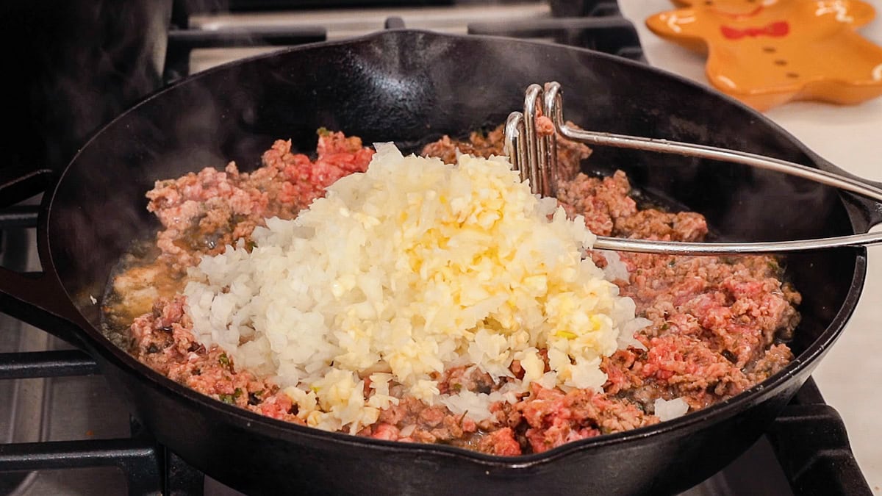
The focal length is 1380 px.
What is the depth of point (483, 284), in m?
0.59
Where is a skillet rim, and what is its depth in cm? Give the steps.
Location: (439, 449)
Endpoints: (56, 282), (852, 307)
Apparent span = sqrt((852 - 56)^2 + (307 - 282)^2) = 796 px
Actual span ≈ 29.5 cm
Depth = focal length * actual span / apparent span = 1380 * 29.5 / 796 = 51.1 cm
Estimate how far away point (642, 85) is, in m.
0.71
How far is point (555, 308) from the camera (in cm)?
58.7
